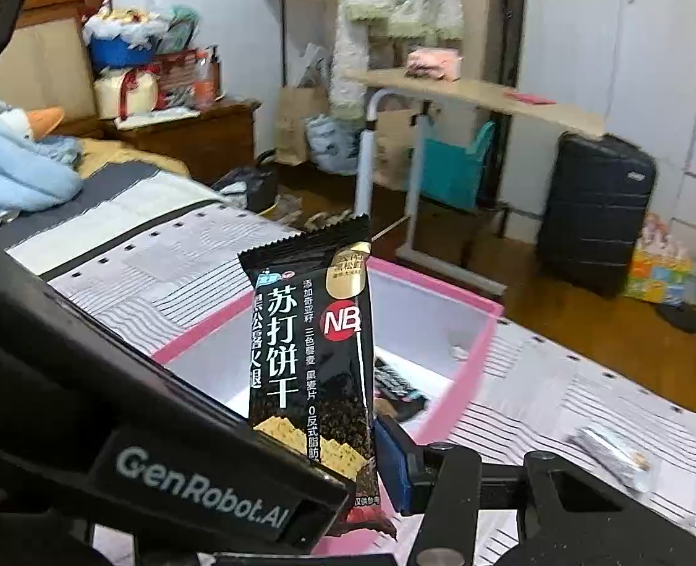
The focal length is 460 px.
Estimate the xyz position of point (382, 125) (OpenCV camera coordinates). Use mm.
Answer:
(129, -561, 1574)

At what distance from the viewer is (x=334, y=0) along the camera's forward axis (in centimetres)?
177.3

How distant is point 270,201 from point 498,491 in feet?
4.295

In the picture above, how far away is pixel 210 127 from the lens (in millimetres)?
1270

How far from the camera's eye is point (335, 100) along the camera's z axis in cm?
144.9

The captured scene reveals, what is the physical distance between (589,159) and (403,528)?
1369mm

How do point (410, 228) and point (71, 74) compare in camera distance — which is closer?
point (71, 74)

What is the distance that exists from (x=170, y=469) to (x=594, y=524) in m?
0.069

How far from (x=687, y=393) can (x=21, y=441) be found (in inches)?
60.67

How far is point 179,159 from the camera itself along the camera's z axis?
1.229m

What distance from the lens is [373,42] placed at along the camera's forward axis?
1.462 meters

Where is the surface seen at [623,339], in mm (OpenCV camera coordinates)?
(905, 163, 1302)

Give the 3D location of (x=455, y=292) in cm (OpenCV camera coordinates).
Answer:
(10.4, 0.8, 43.5)

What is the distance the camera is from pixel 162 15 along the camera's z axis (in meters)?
1.197

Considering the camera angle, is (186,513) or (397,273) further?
(397,273)

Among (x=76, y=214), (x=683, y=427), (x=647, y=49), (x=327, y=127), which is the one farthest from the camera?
(x=327, y=127)

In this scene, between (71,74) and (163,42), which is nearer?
(71,74)

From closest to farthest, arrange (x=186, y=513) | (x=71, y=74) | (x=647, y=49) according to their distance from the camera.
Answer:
(x=186, y=513) → (x=71, y=74) → (x=647, y=49)

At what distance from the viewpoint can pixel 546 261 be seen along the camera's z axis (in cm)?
155.5

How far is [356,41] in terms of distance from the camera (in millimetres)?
1344

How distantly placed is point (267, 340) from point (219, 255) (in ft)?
1.764

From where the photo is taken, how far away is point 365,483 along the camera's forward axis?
0.134 meters

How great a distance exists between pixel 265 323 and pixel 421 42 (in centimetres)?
161.9
